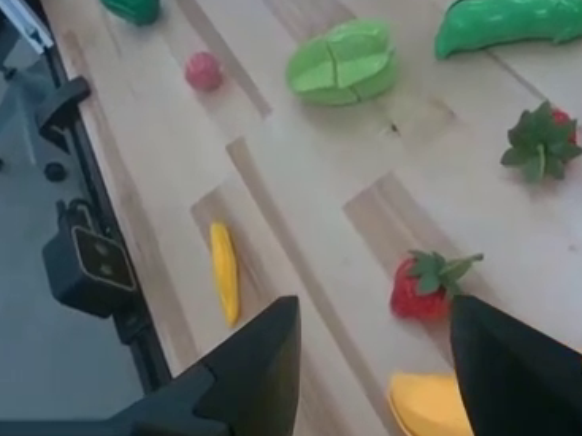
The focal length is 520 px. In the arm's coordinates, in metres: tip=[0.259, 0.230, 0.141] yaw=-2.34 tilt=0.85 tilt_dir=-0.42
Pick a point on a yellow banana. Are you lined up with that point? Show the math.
Yellow banana: pixel (430, 414)
Going straight down, the gripper lands at: (470, 396)
Error right in the picture ≈ -0.014 m
Error up in the picture ≈ -0.011 m
Picture right, in the arm's axes = (cos(yaw), sin(yaw)) = (cos(-2.34), sin(-2.34)) = (-0.696, -0.718)
Picture up, in the arm's axes = (-sin(yaw), cos(yaw)) = (0.718, -0.696)
Move = error right × picture right + error up × picture up = -0.014 × (-0.696, -0.718) + (-0.011) × (0.718, -0.696) = (0.002, 0.018) m
New position = tip + move = (0.259, 0.230) + (0.002, 0.018) = (0.261, 0.248) m
Length of the move = √(0.002² + 0.018²) = 0.018 m
Lined up (within 0.02 m)? 0.018 < 0.02, so yes
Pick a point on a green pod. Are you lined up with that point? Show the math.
Green pod: pixel (516, 18)
Going straight down, the gripper lands at: (470, 396)
Error right in the picture ≈ 0.049 m
Error up in the picture ≈ 0.206 m
Picture right, in the arm's axes = (cos(yaw), sin(yaw)) = (cos(-2.34), sin(-2.34)) = (-0.696, -0.718)
Picture up, in the arm's axes = (-sin(yaw), cos(yaw)) = (0.718, -0.696)
Move = error right × picture right + error up × picture up = 0.049 × (-0.696, -0.718) + 0.206 × (0.718, -0.696) = (0.114, -0.179) m
New position = tip + move = (0.259, 0.230) + (0.114, -0.179) = (0.373, 0.051) m
Length of the move = √(0.114² + (-0.179)²) = 0.212 m
Lined up (within 0.02 m)? 0.212 ≥ 0.02, so no
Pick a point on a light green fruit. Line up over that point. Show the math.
Light green fruit: pixel (343, 62)
Going straight down, the gripper lands at: (470, 396)
Error right in the picture ≈ -0.053 m
Error up in the picture ≈ 0.194 m
Picture right, in the arm's axes = (cos(yaw), sin(yaw)) = (cos(-2.34), sin(-2.34)) = (-0.696, -0.718)
Picture up, in the arm's axes = (-sin(yaw), cos(yaw)) = (0.718, -0.696)
Move = error right × picture right + error up × picture up = -0.053 × (-0.696, -0.718) + 0.194 × (0.718, -0.696) = (0.176, -0.097) m
New position = tip + move = (0.259, 0.230) + (0.176, -0.097) = (0.435, 0.133) m
Length of the move = √(0.176² + (-0.097)²) = 0.201 m
Lined up before the move (within 0.02 m)? 0.201 ≥ 0.02, so no
